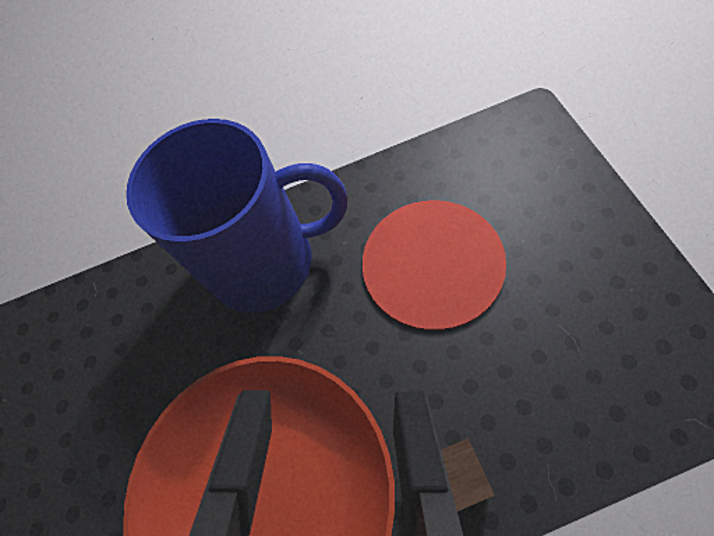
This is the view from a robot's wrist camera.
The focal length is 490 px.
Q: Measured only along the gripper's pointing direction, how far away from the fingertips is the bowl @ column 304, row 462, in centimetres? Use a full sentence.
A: The fingertips would draw level with the bowl @ column 304, row 462 after a forward move of 11.6 cm.
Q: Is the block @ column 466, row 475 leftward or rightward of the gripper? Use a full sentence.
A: To center on the block @ column 466, row 475, the arm must translate right.
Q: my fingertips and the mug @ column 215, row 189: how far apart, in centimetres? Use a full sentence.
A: Measured from the fingertips, the mug @ column 215, row 189 is 23.2 cm away.
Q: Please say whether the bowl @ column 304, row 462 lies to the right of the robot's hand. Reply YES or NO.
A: NO
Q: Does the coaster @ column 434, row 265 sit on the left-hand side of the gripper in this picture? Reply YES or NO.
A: NO
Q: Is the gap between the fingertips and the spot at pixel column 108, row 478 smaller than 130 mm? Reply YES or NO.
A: NO
